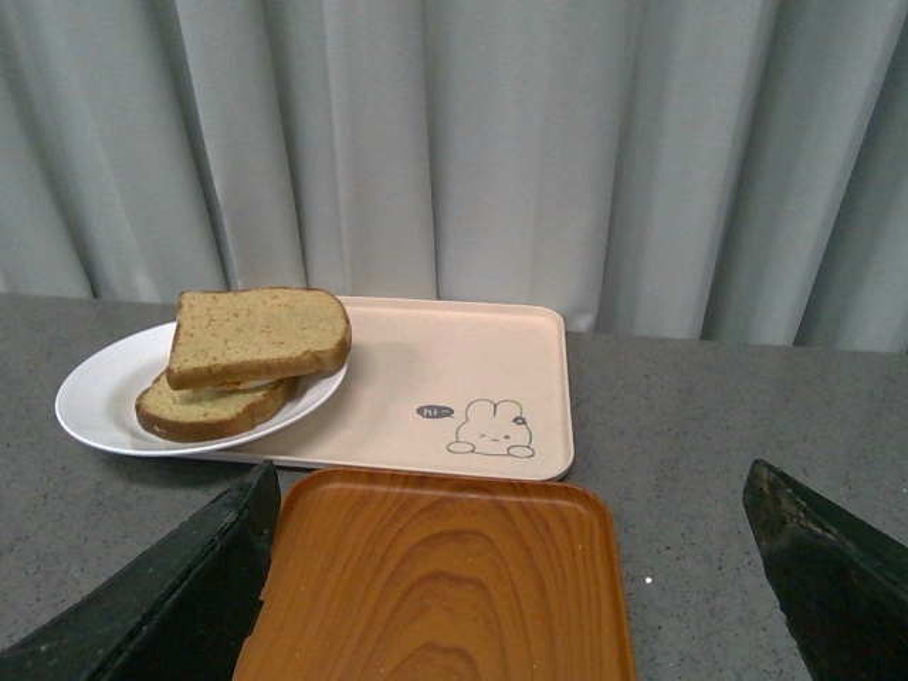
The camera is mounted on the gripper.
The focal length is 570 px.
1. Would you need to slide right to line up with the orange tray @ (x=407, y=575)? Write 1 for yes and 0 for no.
0
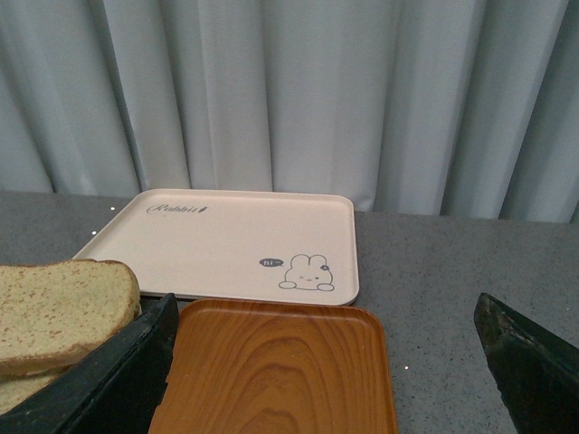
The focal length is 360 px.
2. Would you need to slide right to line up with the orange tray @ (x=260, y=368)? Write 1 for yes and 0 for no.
0
